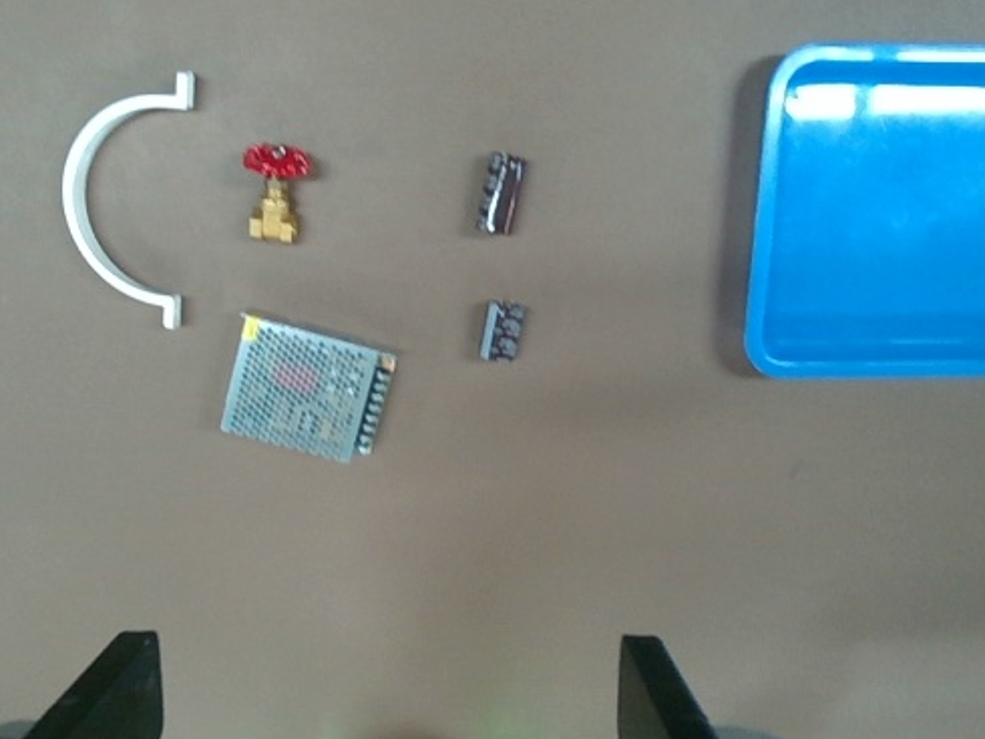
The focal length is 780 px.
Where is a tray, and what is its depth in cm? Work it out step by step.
Position in the image: (917, 215)
Edges: (910, 45), (910, 374)
Apparent size = 374 - 45 = 329 px
Physical size: about 26.4 cm
Distance from the camera = focal length * physical size / apparent size = 780 * 26.4 / 329 = 62.6 cm
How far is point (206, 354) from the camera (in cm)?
66.3
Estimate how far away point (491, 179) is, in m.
0.622
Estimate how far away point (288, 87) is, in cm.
61.4
